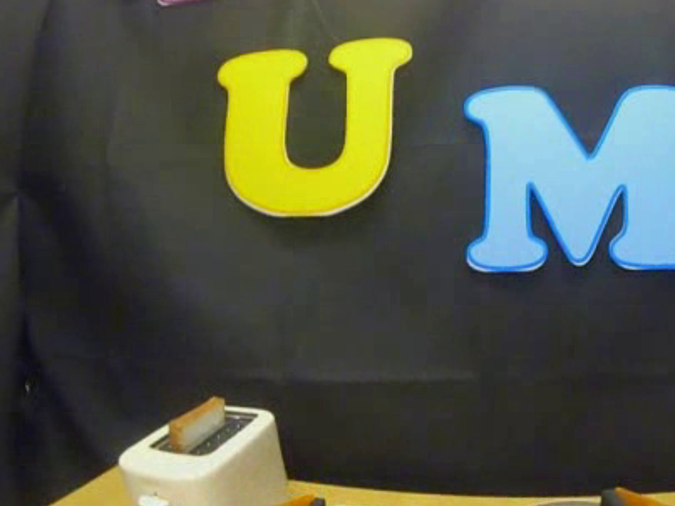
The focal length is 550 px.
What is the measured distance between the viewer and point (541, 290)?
27.45 inches

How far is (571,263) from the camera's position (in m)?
0.685

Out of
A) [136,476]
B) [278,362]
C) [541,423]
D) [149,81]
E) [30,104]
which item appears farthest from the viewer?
[30,104]

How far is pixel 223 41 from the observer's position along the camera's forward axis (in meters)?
0.864

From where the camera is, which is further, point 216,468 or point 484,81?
point 484,81

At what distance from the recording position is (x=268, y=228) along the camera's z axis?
32.34 inches

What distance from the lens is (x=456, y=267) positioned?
0.734 meters

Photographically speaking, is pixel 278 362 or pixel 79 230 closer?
pixel 278 362

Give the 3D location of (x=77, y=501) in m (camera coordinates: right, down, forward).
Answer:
(-0.396, 0.383, 0.646)

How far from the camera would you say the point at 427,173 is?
75.1 cm

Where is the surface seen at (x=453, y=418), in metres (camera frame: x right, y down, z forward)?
(0.156, 0.267, 0.730)

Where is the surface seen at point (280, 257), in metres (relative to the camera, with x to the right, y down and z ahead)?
(-0.086, 0.006, 0.814)

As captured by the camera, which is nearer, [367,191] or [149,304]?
[367,191]

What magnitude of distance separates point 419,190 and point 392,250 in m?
0.103

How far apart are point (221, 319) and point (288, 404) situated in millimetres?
182

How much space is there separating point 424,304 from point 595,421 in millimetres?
308

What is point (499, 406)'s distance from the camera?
70.9cm

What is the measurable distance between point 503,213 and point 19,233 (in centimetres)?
92.4

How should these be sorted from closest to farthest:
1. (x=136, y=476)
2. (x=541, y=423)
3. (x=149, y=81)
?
(x=136, y=476) < (x=541, y=423) < (x=149, y=81)

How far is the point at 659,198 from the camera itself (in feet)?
2.129

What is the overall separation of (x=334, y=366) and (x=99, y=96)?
28.09 inches

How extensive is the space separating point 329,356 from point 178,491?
0.362m

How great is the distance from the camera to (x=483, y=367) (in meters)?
0.719
